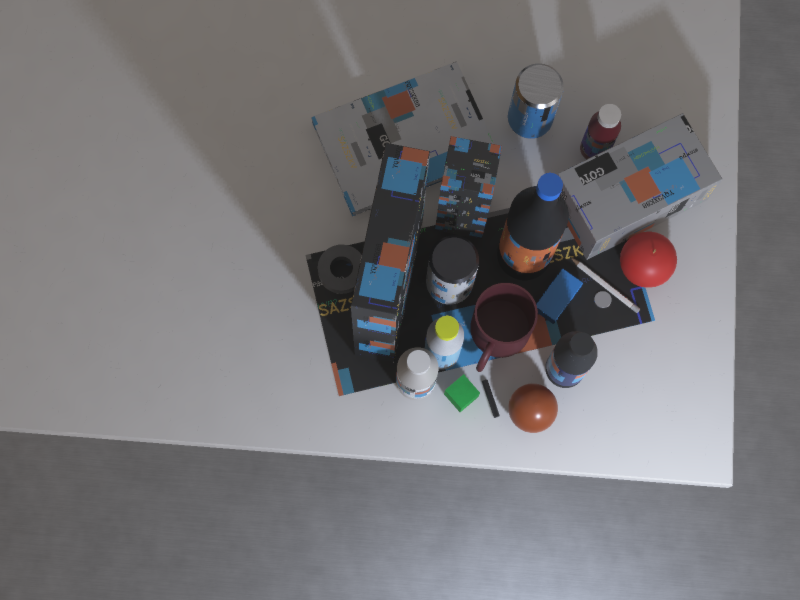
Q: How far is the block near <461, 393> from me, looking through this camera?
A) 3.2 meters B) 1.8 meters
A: B) 1.8 meters
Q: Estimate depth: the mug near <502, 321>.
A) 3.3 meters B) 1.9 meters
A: B) 1.9 meters
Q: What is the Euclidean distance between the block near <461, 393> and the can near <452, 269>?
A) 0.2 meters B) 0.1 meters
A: A) 0.2 meters
